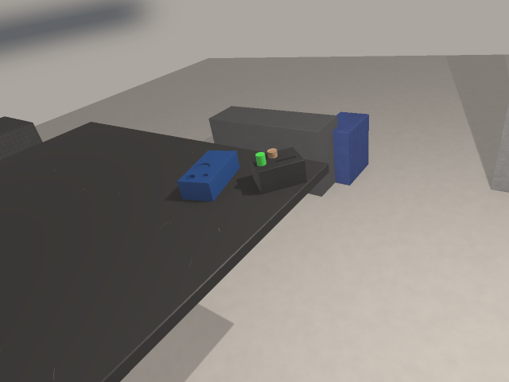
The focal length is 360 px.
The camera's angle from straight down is 59 degrees.
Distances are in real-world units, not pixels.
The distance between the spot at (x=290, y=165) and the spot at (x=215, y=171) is 7.5 inches.
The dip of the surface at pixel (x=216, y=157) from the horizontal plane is 0 degrees.
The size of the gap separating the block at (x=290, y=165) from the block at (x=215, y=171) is 2.5 inches.
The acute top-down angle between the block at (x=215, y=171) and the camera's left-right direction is 69 degrees.
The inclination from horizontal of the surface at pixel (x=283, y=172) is 90 degrees.
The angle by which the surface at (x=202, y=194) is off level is 90 degrees.
